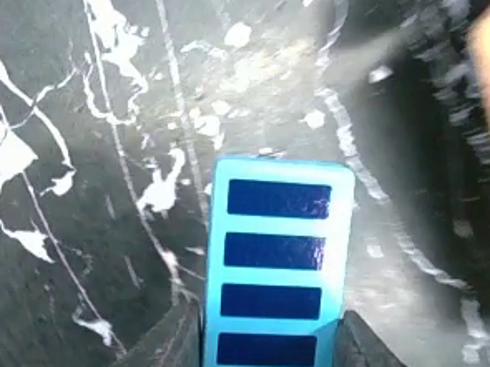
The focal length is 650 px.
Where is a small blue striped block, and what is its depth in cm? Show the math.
Location: (281, 213)
Edge pixels: (207, 288), (342, 298)
Apparent span = sqrt((342 - 207)^2 + (298 - 288)^2) = 135 px
Real span: about 2.8 cm
Depth = focal length * real span / apparent span = 650 * 2.8 / 135 = 13.5 cm
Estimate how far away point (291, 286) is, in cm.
13.6
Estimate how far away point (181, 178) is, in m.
0.21
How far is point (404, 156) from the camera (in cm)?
22.2
